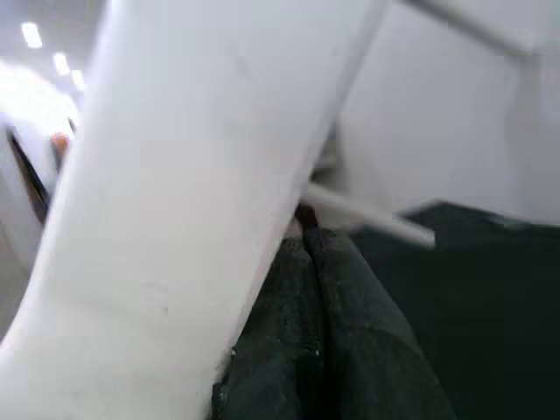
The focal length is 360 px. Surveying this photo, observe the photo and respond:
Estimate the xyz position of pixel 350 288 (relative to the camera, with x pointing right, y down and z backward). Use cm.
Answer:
(1.2, 1.5, -6.6)

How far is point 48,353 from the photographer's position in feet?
0.218

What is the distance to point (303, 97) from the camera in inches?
2.48

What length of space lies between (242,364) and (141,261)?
0.025m

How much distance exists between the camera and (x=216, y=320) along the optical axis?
63 mm

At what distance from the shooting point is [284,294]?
0.065 meters

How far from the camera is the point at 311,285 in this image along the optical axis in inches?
2.70

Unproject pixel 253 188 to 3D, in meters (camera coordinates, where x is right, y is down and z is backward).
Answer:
(-0.005, -0.004, -0.062)

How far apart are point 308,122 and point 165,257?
0.035m

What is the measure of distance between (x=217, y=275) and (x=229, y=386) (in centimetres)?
1.8

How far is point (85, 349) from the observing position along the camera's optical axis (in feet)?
0.217

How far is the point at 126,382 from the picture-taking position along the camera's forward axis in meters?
0.066

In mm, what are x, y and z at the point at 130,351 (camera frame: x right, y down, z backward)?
(-28, 26, -65)

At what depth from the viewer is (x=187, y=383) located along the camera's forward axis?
65mm

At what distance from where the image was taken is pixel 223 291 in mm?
63

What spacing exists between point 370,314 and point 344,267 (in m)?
0.012

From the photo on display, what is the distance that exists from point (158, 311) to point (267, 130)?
3.8 cm
